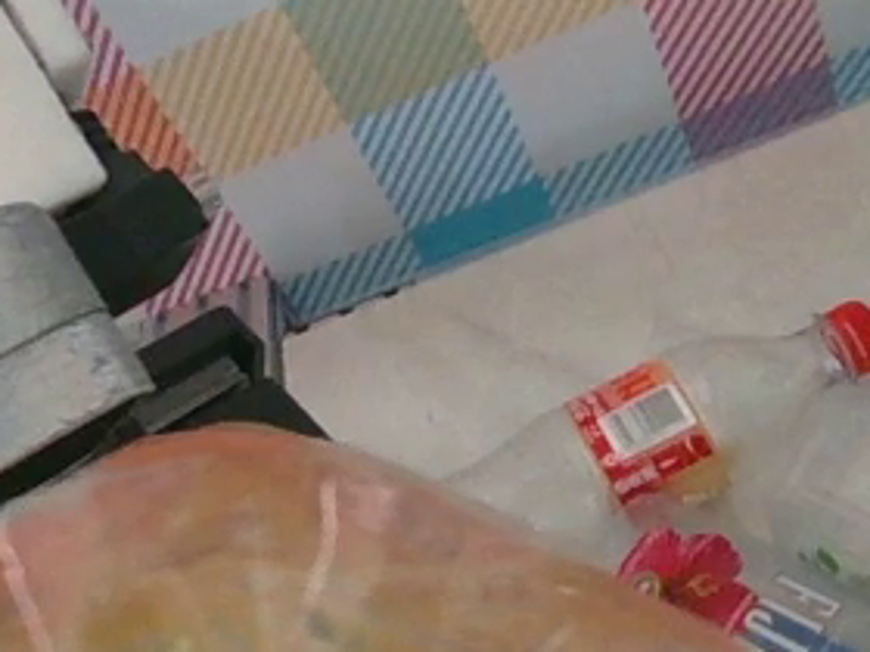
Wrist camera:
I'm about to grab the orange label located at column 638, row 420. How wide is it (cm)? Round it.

4cm.

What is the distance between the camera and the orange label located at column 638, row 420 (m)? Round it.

0.48m.

